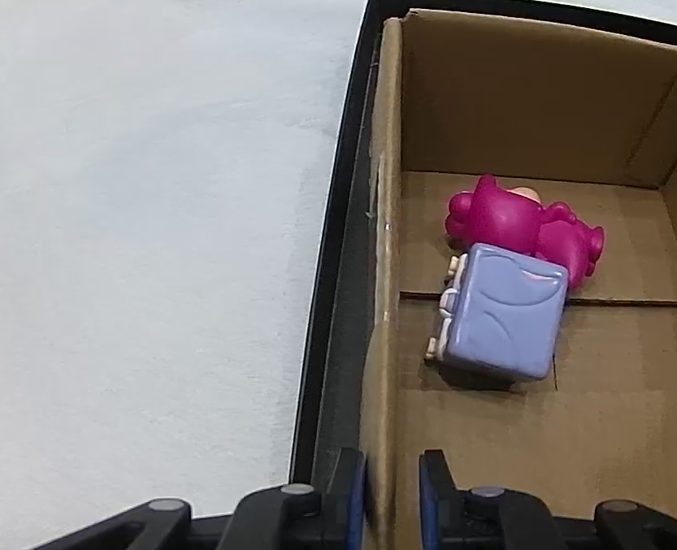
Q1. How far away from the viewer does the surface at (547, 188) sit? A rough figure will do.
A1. About 0.29 m from the camera.

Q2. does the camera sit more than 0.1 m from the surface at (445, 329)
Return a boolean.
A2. True

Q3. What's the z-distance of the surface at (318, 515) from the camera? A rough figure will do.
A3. Roughly 0.10 m from the viewpoint.

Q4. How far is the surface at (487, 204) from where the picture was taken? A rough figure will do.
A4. About 0.24 m from the camera.

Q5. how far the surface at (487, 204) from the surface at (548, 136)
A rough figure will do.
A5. Roughly 0.05 m in a straight line.

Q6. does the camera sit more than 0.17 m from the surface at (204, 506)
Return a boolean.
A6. True

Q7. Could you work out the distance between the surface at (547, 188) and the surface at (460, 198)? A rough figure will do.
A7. Roughly 0.06 m in a straight line.

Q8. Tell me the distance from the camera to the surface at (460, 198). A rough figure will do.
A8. That's 0.25 m.

